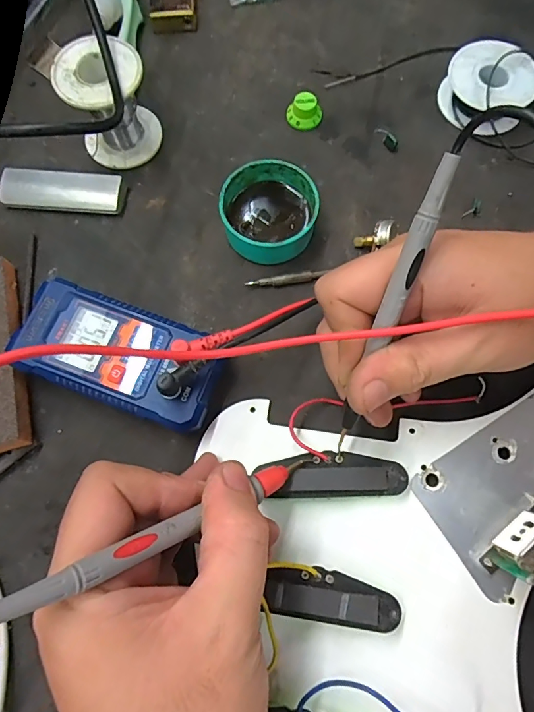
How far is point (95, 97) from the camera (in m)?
0.256
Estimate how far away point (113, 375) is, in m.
0.236
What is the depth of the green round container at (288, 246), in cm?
27.7
